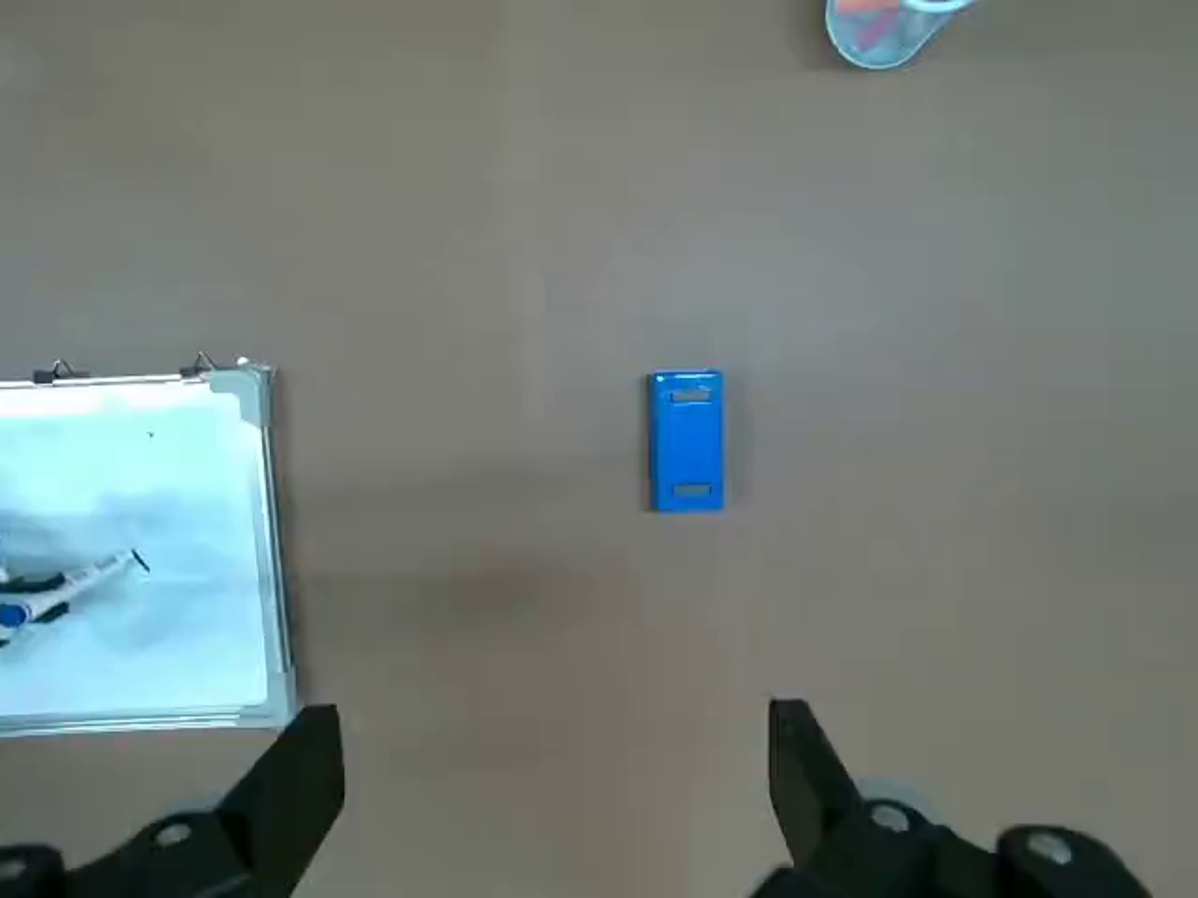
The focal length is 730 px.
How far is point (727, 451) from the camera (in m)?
0.587
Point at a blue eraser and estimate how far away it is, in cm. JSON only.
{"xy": [684, 397], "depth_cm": 55.2}
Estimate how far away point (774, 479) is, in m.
0.589
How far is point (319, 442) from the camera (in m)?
0.589
